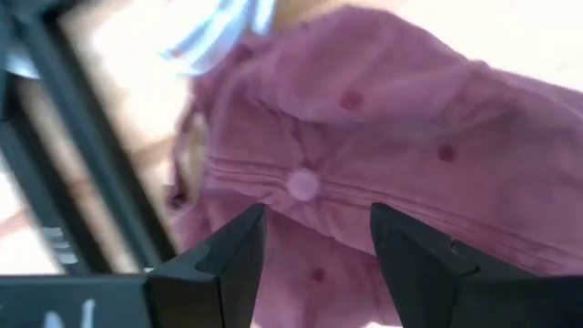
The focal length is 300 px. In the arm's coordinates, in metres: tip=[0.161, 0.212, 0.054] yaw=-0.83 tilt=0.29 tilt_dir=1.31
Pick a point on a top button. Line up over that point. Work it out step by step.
Top button: pixel (302, 178)
Where the gripper would land: (326, 196)
Gap right in the image ≈ -0.012 m
Gap up in the image ≈ 0.009 m
Image right, in the arm's axes = (cos(yaw), sin(yaw)) = (cos(-0.83), sin(-0.83)) = (0.675, -0.738)
Image up, in the arm's axes = (-sin(yaw), cos(yaw)) = (0.738, 0.675)
Move = gap right × image right + gap up × image up = -0.012 × (0.675, -0.738) + 0.009 × (0.738, 0.675) = (-0.001, 0.015) m
New position = tip + move = (0.161, 0.212) + (-0.001, 0.015) = (0.160, 0.227) m
Length of the move = √((-0.001)² + 0.015²) = 0.015 m
Lined up before moving (within 0.02 m)? 0.015 < 0.02, so yes
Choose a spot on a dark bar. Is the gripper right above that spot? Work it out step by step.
Dark bar: pixel (79, 109)
Where the gripper would land: (326, 196)
Gap right in the image ≈ -0.150 m
Gap up in the image ≈ 0.046 m
Image right, in the arm's axes = (cos(yaw), sin(yaw)) = (cos(-0.83), sin(-0.83)) = (0.675, -0.738)
Image up, in the arm's axes = (-sin(yaw), cos(yaw)) = (0.738, 0.675)
Move = gap right × image right + gap up × image up = -0.150 × (0.675, -0.738) + 0.046 × (0.738, 0.675) = (-0.067, 0.142) m
New position = tip + move = (0.161, 0.212) + (-0.067, 0.142) = (0.094, 0.354) m
Length of the move = √((-0.067)² + 0.142²) = 0.157 m
Lined up (within 0.02 m)? 0.157 ≥ 0.02, so no
